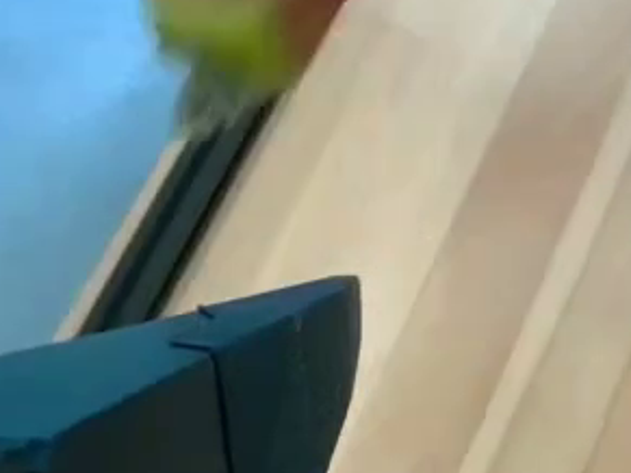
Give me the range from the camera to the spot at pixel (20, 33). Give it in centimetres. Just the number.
141.1
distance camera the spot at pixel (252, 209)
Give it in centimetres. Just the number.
33.3
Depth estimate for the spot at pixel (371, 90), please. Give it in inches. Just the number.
13.1
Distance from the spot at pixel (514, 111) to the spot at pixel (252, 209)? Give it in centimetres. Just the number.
12.9
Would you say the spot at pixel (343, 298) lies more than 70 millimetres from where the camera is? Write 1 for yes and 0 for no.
1
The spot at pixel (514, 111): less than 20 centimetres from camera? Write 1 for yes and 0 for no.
0
